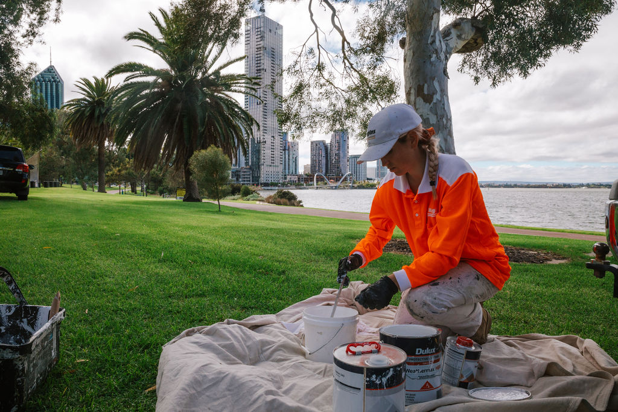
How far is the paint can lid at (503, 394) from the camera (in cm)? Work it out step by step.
Edge pixels: (468, 394), (531, 394)
Actual size ≈ 33.6 cm
Size in the image = 531 - 468 = 63 px
Focal length ≈ 400 px
Distance = focal length · actual size / size in the image = 400 · 33.6 / 63 = 213.3 cm
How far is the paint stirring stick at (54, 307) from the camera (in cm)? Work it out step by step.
Edge pixels: (59, 291), (51, 318)
Actual size ≈ 17.2 cm
Size in the image = √((59 - 51)² + (318 - 291)²) = 28 px
Distance = focal length · actual size / size in the image = 400 · 17.2 / 28 = 245.7 cm
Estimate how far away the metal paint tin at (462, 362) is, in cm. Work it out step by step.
Edge pixels: (465, 337), (455, 387)
Actual size ≈ 28.9 cm
Size in the image = √((465 - 455)² + (387 - 337)²) = 51 px
Distance = focal length · actual size / size in the image = 400 · 28.9 / 51 = 226.7 cm
